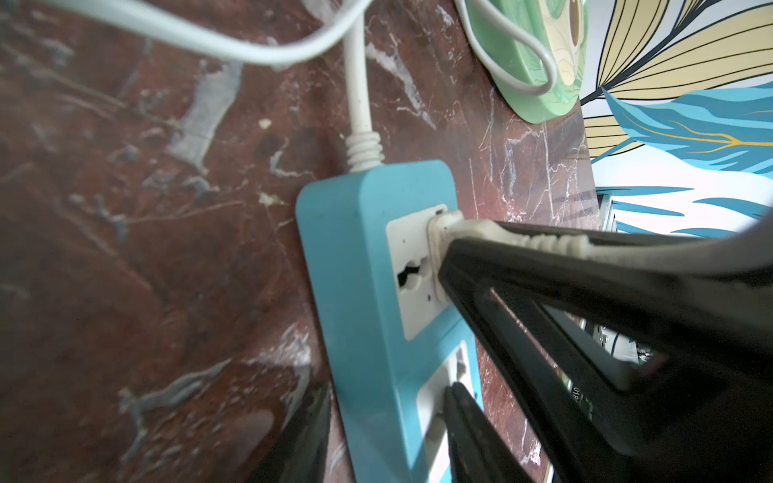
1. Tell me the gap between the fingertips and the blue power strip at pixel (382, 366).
0.021 metres
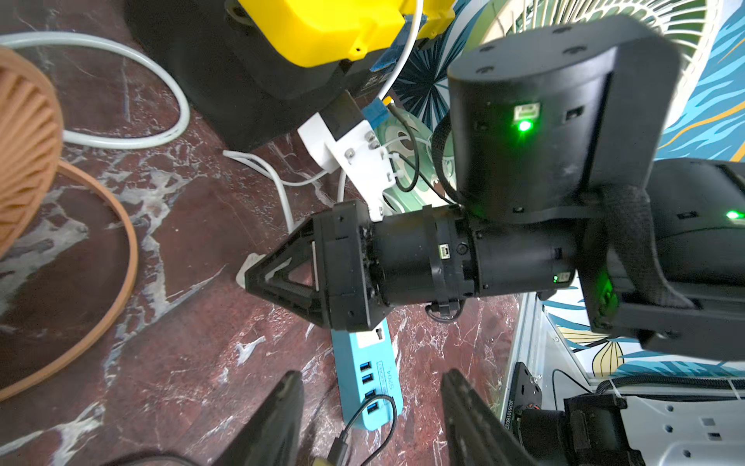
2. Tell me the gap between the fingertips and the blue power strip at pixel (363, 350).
0.155 metres
